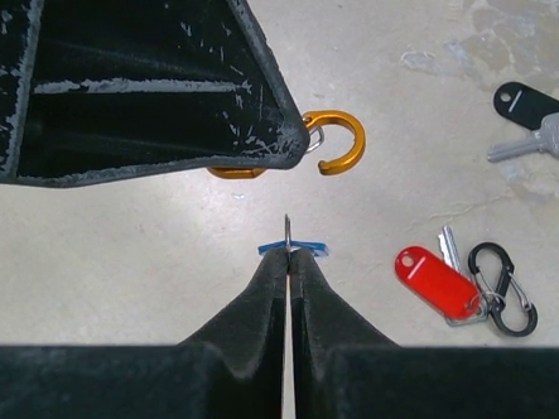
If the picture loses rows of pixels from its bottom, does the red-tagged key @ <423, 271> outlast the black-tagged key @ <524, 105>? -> no
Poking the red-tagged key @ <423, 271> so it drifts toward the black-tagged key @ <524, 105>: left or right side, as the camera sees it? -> left
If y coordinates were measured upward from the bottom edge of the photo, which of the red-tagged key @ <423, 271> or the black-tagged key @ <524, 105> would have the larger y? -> the black-tagged key
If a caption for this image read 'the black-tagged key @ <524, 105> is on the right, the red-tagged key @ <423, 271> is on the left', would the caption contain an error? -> no
